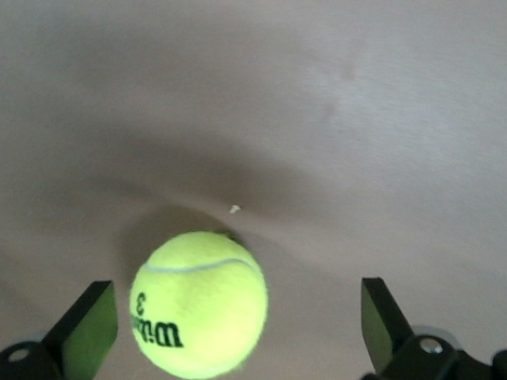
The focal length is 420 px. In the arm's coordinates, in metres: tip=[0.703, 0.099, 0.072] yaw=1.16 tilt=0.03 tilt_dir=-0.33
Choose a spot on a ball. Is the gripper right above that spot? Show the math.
Ball: at (201, 304)
Spot straight below the gripper: (243, 250)
Offset right in the picture ≈ -0.018 m
Offset up in the picture ≈ -0.014 m
Picture right, in the arm's axes = (cos(yaw), sin(yaw)) = (cos(1.16), sin(1.16)) = (0.399, 0.917)
Picture up, in the arm's axes = (-sin(yaw), cos(yaw)) = (-0.917, 0.399)
Move = offset right × picture right + offset up × picture up = -0.018 × (0.399, 0.917) + (-0.014) × (-0.917, 0.399) = (0.006, -0.022) m
New position = tip + move = (0.703, 0.099) + (0.006, -0.022) = (0.709, 0.077) m
Length of the move = √(0.006² + (-0.022)²) = 0.023 m
Lined up (within 0.02 m)? 0.023 ≥ 0.02, so no
